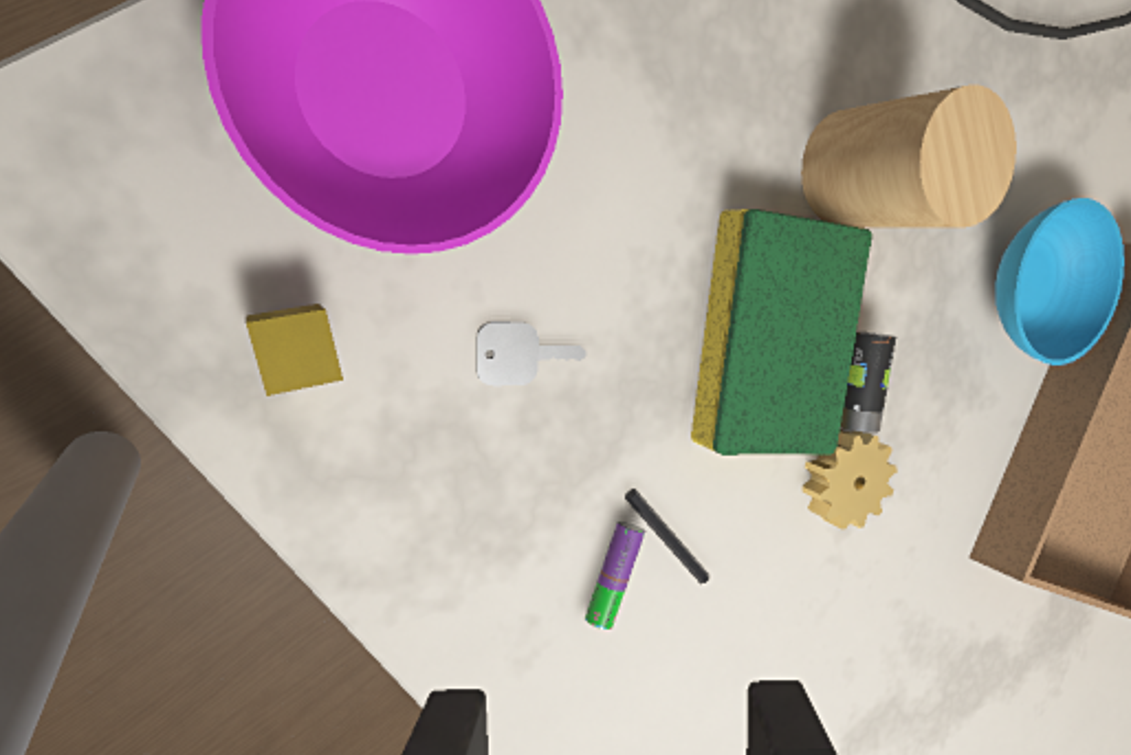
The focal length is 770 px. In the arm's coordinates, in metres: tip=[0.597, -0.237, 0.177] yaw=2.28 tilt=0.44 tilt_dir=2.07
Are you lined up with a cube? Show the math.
Cube: pixel (293, 348)
Where the gripper would land: (364, 395)
Offset right in the image ≈ -0.024 m
Offset up in the image ≈ 0.024 m
Image right, in the arm's axes = (cos(yaw), sin(yaw)) = (cos(2.28), sin(2.28)) = (-0.651, 0.759)
Image up, in the arm's axes = (-sin(yaw), cos(yaw)) = (-0.759, -0.651)
Move = offset right × image right + offset up × image up = -0.024 × (-0.651, 0.759) + 0.024 × (-0.759, -0.651) = (-0.003, -0.034) m
Goal = tip + move = (0.597, -0.237) + (-0.003, -0.034) = (0.594, -0.271) m
Distance to move = √((-0.003)² + (-0.034)²) = 0.034 m
Lined up (within 0.02 m)? 0.034 ≥ 0.02, so no
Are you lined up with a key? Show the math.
Key: pixel (515, 353)
Where the gripper would land: (364, 395)
Offset right in the image ≈ 0.061 m
Offset up in the image ≈ 0.013 m
Image right, in the arm's axes = (cos(yaw), sin(yaw)) = (cos(2.28), sin(2.28)) = (-0.651, 0.759)
Image up, in the arm's axes = (-sin(yaw), cos(yaw)) = (-0.759, -0.651)
Move = offset right × image right + offset up × image up = 0.061 × (-0.651, 0.759) + 0.013 × (-0.759, -0.651) = (-0.050, 0.038) m
Goal = tip + move = (0.597, -0.237) + (-0.050, 0.038) = (0.547, -0.199) m
Distance to move = √((-0.050)² + 0.038²) = 0.063 m
Lined up (within 0.02 m)? 0.063 ≥ 0.02, so no
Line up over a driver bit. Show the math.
Driver bit: pixel (667, 535)
Where the gripper would land: (364, 395)
Offset right in the image ≈ 0.133 m
Offset up in the image ≈ -0.083 m
Image right, in the arm's axes = (cos(yaw), sin(yaw)) = (cos(2.28), sin(2.28)) = (-0.651, 0.759)
Image up, in the arm's axes = (-sin(yaw), cos(yaw)) = (-0.759, -0.651)
Move = offset right × image right + offset up × image up = 0.133 × (-0.651, 0.759) + (-0.083) × (-0.759, -0.651) = (-0.024, 0.155) m
Goal = tip + move = (0.597, -0.237) + (-0.024, 0.155) = (0.573, -0.082) m
Distance to move = √((-0.024)² + 0.155²) = 0.157 m
Lined up already (within 0.02 m)? 0.157 ≥ 0.02, so no
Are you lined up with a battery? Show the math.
Battery: pixel (615, 575)
Where the gripper would land: (364, 395)
Offset right in the image ≈ 0.101 m
Offset up in the image ≈ -0.093 m
Image right, in the arm's axes = (cos(yaw), sin(yaw)) = (cos(2.28), sin(2.28)) = (-0.651, 0.759)
Image up, in the arm's axes = (-sin(yaw), cos(yaw)) = (-0.759, -0.651)
Move = offset right × image right + offset up × image up = 0.101 × (-0.651, 0.759) + (-0.093) × (-0.759, -0.651) = (0.005, 0.137) m
Goal = tip + move = (0.597, -0.237) + (0.005, 0.137) = (0.602, -0.100) m
Distance to move = √(0.005² + 0.137²) = 0.137 m
Lined up (within 0.02 m)? 0.137 ≥ 0.02, so no
